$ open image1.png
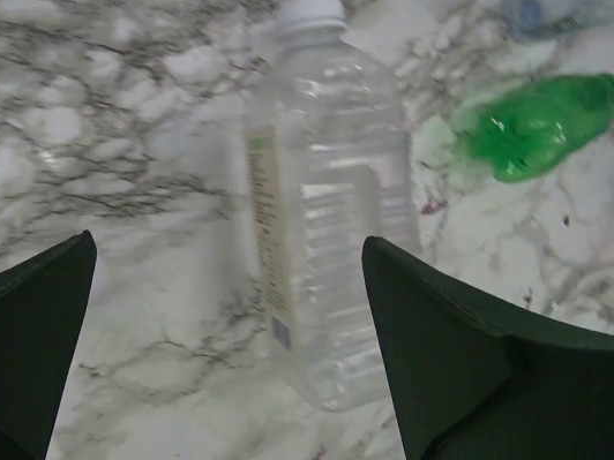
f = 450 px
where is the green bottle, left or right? Right
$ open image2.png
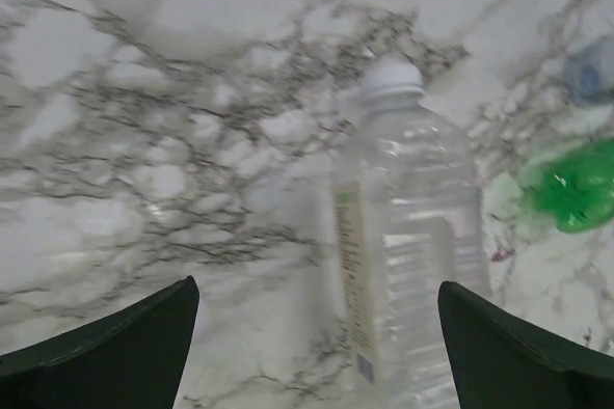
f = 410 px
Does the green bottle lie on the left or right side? Right
